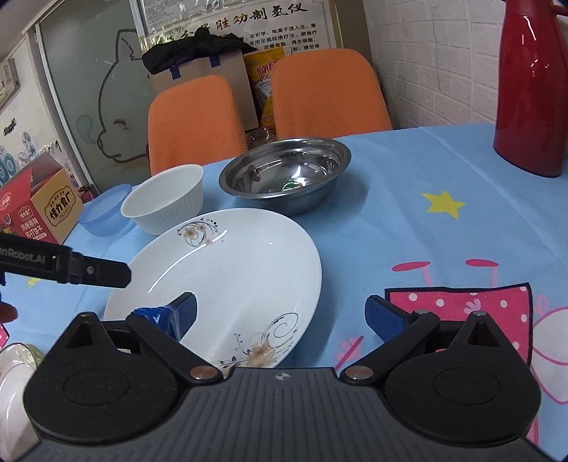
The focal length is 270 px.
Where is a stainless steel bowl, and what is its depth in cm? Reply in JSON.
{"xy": [290, 175], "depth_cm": 31.3}
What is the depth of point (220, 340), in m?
0.173
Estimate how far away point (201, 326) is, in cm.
18.7
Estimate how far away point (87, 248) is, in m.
0.322
